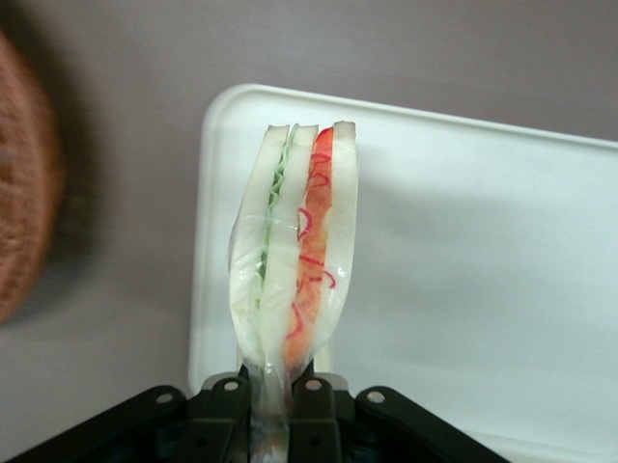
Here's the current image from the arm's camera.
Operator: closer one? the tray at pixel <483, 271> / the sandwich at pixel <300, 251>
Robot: the sandwich
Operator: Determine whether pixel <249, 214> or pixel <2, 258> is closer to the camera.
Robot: pixel <249, 214>
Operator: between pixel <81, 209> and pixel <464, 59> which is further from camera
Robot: pixel <81, 209>
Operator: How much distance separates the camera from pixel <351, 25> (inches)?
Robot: 9.2 in
